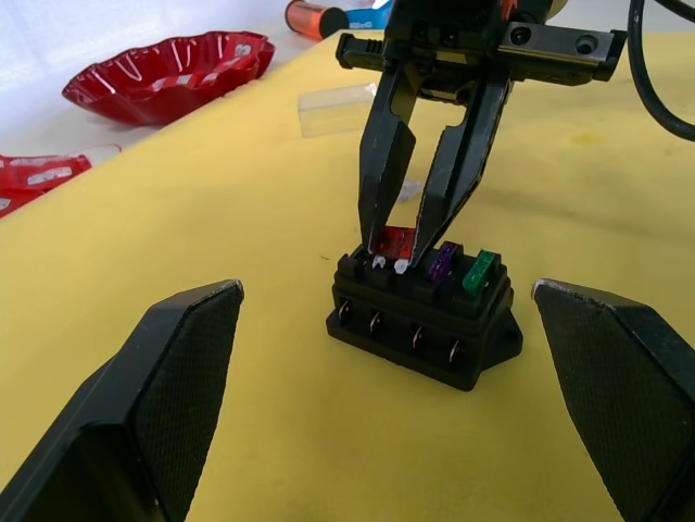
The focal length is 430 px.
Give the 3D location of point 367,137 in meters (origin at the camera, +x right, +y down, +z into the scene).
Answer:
(0.009, -0.047, 0.170)

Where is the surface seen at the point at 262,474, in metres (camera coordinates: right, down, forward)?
(-0.027, 0.072, 0.138)

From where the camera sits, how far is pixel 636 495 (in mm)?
67

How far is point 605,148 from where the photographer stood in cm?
26.9

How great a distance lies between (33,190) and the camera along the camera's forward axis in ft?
1.14

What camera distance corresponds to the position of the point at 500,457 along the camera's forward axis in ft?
0.43

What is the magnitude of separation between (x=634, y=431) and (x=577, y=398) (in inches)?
0.65

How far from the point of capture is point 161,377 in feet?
0.20

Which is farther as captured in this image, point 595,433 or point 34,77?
point 34,77

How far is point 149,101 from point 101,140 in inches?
2.71

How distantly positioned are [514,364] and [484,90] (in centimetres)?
10.1

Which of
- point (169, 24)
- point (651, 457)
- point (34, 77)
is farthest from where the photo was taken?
point (169, 24)

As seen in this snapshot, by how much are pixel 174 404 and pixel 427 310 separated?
0.344ft

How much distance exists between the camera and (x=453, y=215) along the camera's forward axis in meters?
0.16

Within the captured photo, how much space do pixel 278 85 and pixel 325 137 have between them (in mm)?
159

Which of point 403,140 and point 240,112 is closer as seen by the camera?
point 403,140

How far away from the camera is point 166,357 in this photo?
64 mm

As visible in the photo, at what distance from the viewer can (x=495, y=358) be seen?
15.8 cm

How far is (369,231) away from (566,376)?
3.91 inches

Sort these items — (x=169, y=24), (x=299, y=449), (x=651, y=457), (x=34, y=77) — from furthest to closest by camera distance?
(x=169, y=24) > (x=34, y=77) > (x=299, y=449) > (x=651, y=457)

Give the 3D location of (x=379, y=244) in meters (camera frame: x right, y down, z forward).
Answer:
(0.014, -0.005, 0.177)

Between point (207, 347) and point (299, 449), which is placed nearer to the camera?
point (207, 347)

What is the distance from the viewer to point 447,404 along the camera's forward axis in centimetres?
15.0
